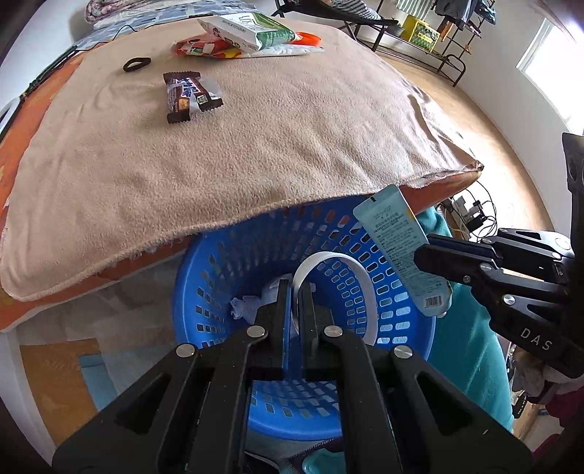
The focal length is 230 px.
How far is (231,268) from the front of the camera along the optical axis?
28.8 centimetres

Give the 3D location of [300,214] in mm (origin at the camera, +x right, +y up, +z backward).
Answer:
(9, 19, -267)

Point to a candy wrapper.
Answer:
(188, 97)

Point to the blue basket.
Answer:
(204, 292)

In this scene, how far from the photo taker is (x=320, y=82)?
8.94 inches

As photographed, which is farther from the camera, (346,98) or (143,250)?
(346,98)

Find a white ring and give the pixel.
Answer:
(365, 281)

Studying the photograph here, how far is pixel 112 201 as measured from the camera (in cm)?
11.6

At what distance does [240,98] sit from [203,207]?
4.76 inches

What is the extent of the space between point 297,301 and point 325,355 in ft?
0.124

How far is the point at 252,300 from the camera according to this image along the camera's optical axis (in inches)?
14.77

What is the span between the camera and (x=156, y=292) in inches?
14.42

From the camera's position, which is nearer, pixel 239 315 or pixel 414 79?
pixel 239 315

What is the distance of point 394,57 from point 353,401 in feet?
7.725

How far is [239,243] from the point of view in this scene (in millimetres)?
260

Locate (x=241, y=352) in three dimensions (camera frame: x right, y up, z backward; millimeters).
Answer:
(-17, -41, -66)

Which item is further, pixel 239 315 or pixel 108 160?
pixel 239 315

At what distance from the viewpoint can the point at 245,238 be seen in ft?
0.865

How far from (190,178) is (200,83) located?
0.386 ft

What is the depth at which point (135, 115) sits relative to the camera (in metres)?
0.149
